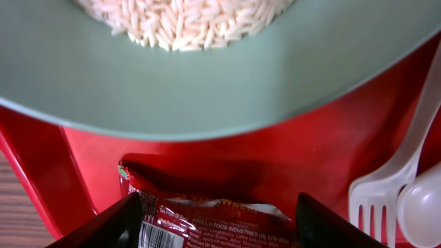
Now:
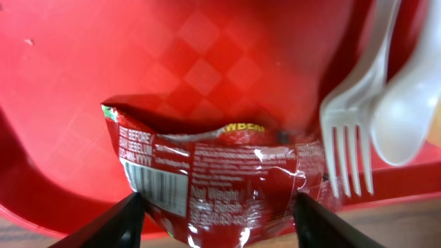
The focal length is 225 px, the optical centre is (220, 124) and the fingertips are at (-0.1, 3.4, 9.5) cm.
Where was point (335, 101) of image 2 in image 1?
[365, 184]
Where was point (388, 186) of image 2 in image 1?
out of view
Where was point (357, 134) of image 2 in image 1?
[384, 214]
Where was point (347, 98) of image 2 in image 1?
[378, 183]
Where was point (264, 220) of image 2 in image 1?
out of view
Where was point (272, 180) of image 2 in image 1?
out of view
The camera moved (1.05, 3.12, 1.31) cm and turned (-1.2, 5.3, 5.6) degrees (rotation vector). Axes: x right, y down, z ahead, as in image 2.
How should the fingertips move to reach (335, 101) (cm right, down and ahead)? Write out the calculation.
Same point in image 1: (365, 184)
Lens distortion: small
With the camera's turn undone = (365, 184) rotated by (1.2, -5.3, -5.6) degrees = (341, 163)
Disparity in y = 163 - 101 = 62 px
Pixels from centre = 163 - 124 = 39 px
Depth = (focal length * move down - pixels from centre * move ahead) / disparity = (225 * 3.12 - 39 * 1.31) / 62 = (702 - 51.09) / 62 = 650.91 / 62 = 10.5 cm
Right of the camera = (x - centre x) * depth / focal length = (335 - 220) * 10.5 / 225 = 5.4 cm
Down from the camera = (y - centre y) * depth / focal length = (101 - 124) * 10.5 / 225 = -1.1 cm
From the fingertips = (right, down, depth) - fingertips = (5.4, -1.1, 10.5) - (-0.1, 3.4, 9.5) = (5.5, -4.5, 1.0) cm
Would the fingertips close on that exact spot? no
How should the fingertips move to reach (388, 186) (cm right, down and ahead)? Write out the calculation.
Same point in image 1: out of view, so can't triangulate
Depth by eye ~ 13.0 cm
Right of the camera ~ 9.9 cm
Down from the camera ~ 3.6 cm
From the fingertips = (right, down, depth) - fingertips = (9.9, 3.6, 13.0) - (-0.1, 3.4, 9.5) = (10.0, 0.2, 3.5) cm
Would the fingertips close on that exact spot? no
